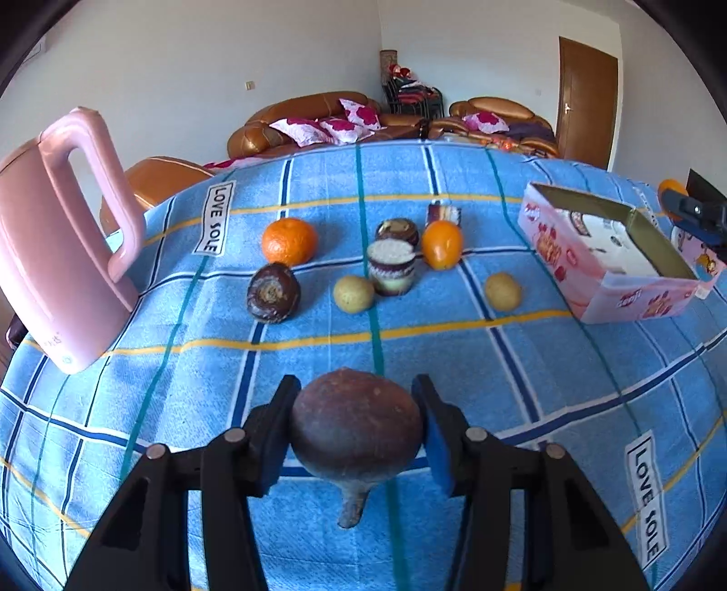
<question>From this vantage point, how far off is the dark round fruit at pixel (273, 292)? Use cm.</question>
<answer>17.9 cm</answer>
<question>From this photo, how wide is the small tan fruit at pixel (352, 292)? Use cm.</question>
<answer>2.6 cm</answer>
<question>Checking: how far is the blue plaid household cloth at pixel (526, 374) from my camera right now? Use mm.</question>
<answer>135 mm</answer>
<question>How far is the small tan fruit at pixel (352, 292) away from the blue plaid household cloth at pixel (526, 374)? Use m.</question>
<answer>0.118 m</answer>
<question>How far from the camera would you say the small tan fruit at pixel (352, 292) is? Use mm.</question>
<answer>176 mm</answer>
